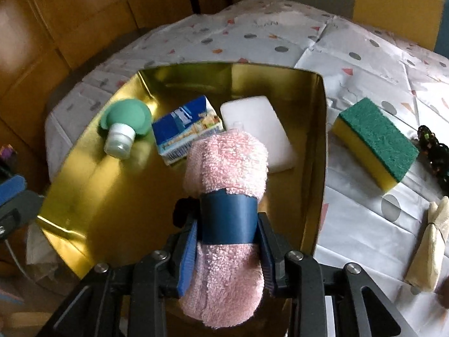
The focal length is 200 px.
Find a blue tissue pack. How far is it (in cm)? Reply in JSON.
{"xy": [186, 127], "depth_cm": 20.3}
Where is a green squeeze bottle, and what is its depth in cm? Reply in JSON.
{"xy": [125, 124], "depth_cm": 22.7}
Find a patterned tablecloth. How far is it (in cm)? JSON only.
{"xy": [356, 63], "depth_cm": 29.5}
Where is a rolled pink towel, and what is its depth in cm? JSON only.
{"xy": [228, 162], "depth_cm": 11.2}
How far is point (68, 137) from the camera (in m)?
0.305
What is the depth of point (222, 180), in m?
0.108
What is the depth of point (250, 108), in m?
0.215
